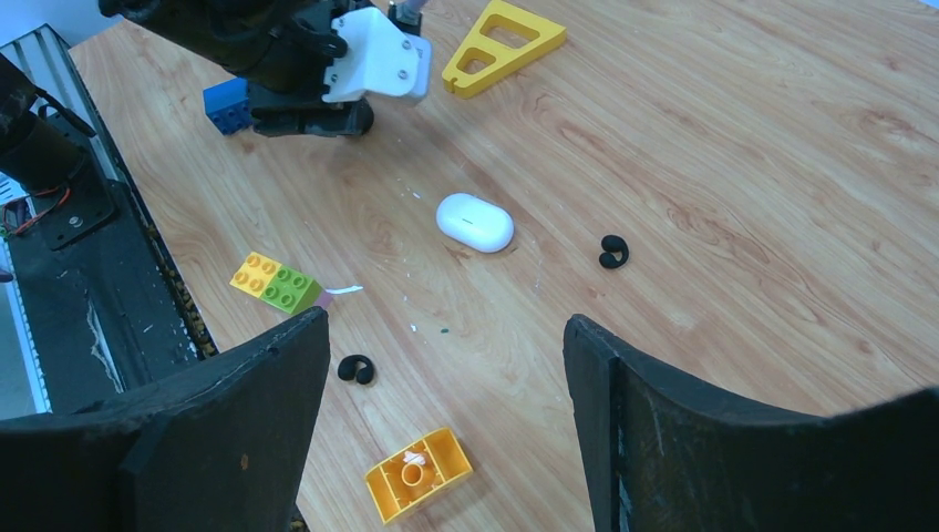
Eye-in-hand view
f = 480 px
How wide does the white oval charging case at (x=474, y=222) measure? 3.7 centimeters
What's the physical length of the white oval charging case at (x=474, y=222)? 6.7 centimeters
How far do you reckon the white oval charging case at (x=474, y=222) is from the small black earbud at (x=350, y=371)? 14.9 centimeters
